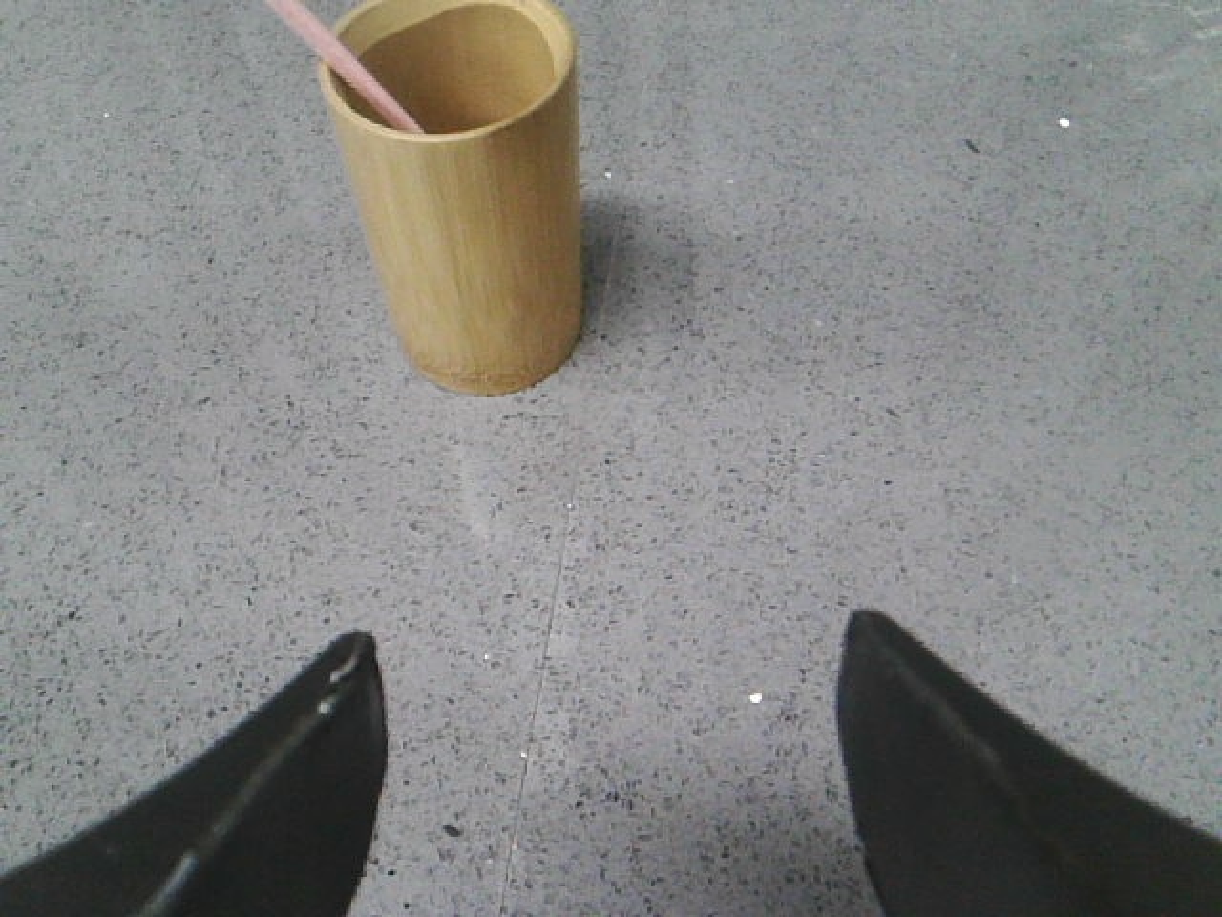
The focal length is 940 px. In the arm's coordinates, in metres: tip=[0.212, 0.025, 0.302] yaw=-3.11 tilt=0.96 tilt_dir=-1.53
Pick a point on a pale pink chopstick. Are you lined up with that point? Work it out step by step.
Pale pink chopstick: pixel (346, 65)
Spot straight below the gripper: below the image
Offset right in the image ~ -0.082 m
Offset up in the image ~ 0.220 m
Image right, in the arm's axes = (cos(yaw), sin(yaw)) = (cos(-3.11), sin(-3.11)) = (-1.000, -0.032)
Image up, in the arm's axes = (-sin(yaw), cos(yaw)) = (0.032, -1.000)
Move = offset right * image right + offset up * image up = -0.082 * (-1.000, -0.032) + 0.220 * (0.032, -1.000) = (0.089, -0.217) m
Target = tip + move = (0.212, 0.025) + (0.089, -0.217) = (0.301, -0.192) m
Length of the move = sqrt(0.089**2 + (-0.217)**2) = 0.235 m
Lined up (within 0.02 m)? 0.235 >= 0.02, so no
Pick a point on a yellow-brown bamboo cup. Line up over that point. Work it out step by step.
Yellow-brown bamboo cup: pixel (468, 199)
Spot straight below the gripper: below the image
Offset right in the image ~ -0.047 m
Offset up in the image ~ 0.188 m
Image right, in the arm's axes = (cos(yaw), sin(yaw)) = (cos(-3.11), sin(-3.11)) = (-1.000, -0.032)
Image up, in the arm's axes = (-sin(yaw), cos(yaw)) = (0.032, -1.000)
Move = offset right * image right + offset up * image up = -0.047 * (-1.000, -0.032) + 0.188 * (0.032, -1.000) = (0.053, -0.186) m
Target = tip + move = (0.212, 0.025) + (0.053, -0.186) = (0.265, -0.161) m
Length of the move = sqrt(0.053**2 + (-0.186)**2) = 0.193 m
Lined up already (within 0.02 m)? 0.193 >= 0.02, so no
